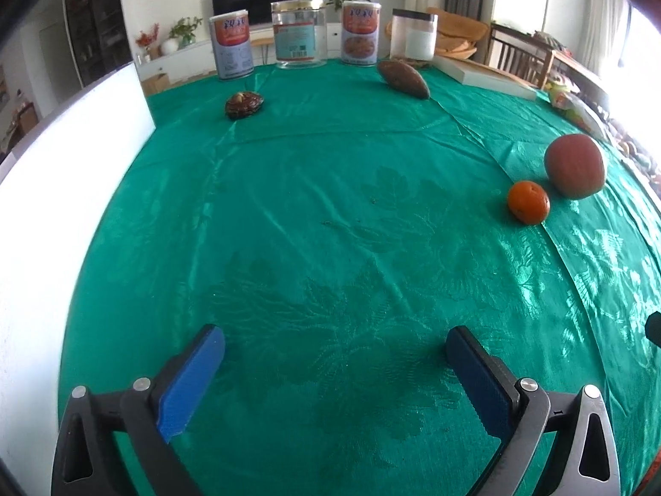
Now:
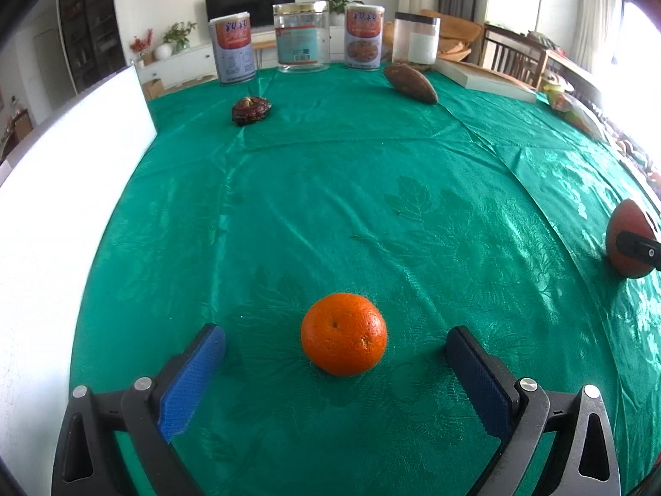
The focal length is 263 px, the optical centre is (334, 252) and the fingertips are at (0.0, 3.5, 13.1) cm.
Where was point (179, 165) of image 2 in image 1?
[172, 157]
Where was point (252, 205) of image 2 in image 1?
[235, 193]
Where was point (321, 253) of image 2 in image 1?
[293, 238]
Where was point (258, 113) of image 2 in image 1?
[250, 107]
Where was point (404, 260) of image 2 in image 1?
[373, 245]
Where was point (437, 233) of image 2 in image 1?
[411, 220]
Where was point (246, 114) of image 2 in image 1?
[238, 108]
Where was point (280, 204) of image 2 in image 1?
[260, 193]
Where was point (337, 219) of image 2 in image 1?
[311, 207]
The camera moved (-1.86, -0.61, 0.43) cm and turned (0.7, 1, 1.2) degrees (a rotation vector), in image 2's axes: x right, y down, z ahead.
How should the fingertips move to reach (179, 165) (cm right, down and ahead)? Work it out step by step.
Same point in image 1: (172, 157)
Lens distortion: too large to triangulate
Depth by eye ~ 19.6 cm
Right of the camera ~ -13.9 cm
Down from the camera ~ -7.8 cm
Offset = (right, down, depth) - fingertips = (-13.9, -7.8, 19.6) - (0.0, 3.5, 13.1) = (-13.9, -11.3, 6.5) cm
Would closing now pinch that exact spot? no
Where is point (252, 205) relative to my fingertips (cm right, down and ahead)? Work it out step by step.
Same point in image 1: (235, 193)
Lens distortion: too large to triangulate
Depth by eye ~ 16.3 cm
Right of the camera ~ -5.3 cm
Down from the camera ~ -3.1 cm
Offset = (right, down, depth) - fingertips = (-5.3, -3.1, 16.3) - (0.0, 3.5, 13.1) = (-5.3, -6.6, 3.2) cm
Would closing now pinch that exact spot? no
